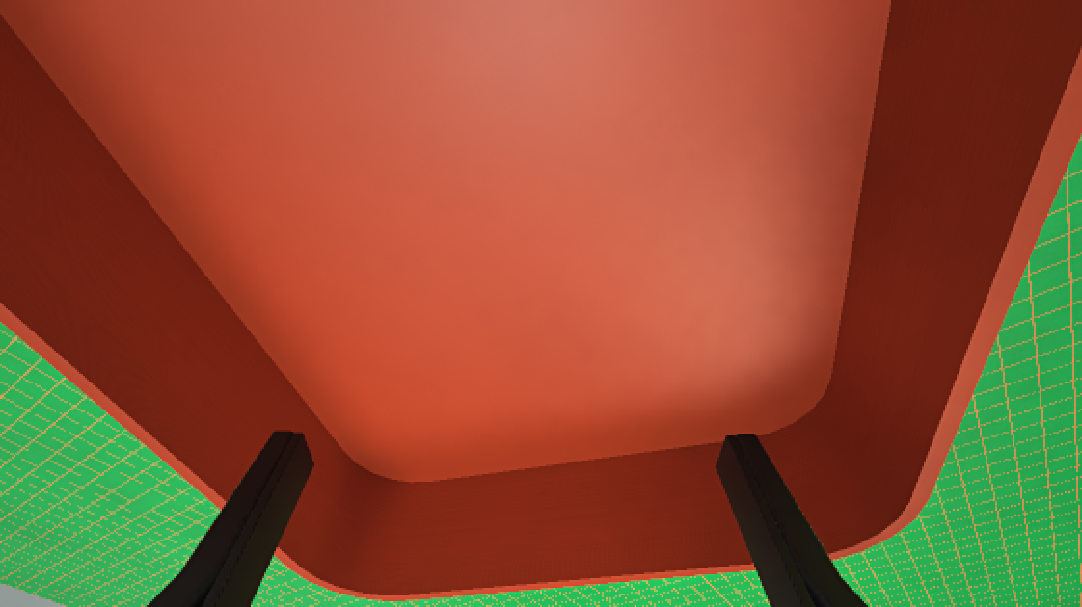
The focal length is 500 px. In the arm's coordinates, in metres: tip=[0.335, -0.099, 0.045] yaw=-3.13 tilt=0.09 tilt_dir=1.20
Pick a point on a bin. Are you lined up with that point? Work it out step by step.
Bin: pixel (510, 251)
Spot straight below the gripper: (529, 225)
Gap right in the picture ≈ -0.007 m
Gap up in the picture ≈ -0.011 m
Picture right, in the arm's axes = (cos(yaw), sin(yaw)) = (cos(-3.13), sin(-3.13)) = (-1.000, -0.012)
Picture up, in the arm's axes = (-sin(yaw), cos(yaw)) = (0.012, -1.000)
Move = gap right × picture right + gap up × picture up = -0.007 × (-1.000, -0.012) + (-0.011) × (0.012, -1.000) = (0.007, 0.011) m
Target = tip + move = (0.335, -0.099) + (0.007, 0.011) = (0.342, -0.088) m
Length of the move = √(0.007² + 0.011²) = 0.013 m
Lined up (within 0.02 m)? 0.013 < 0.02, so yes
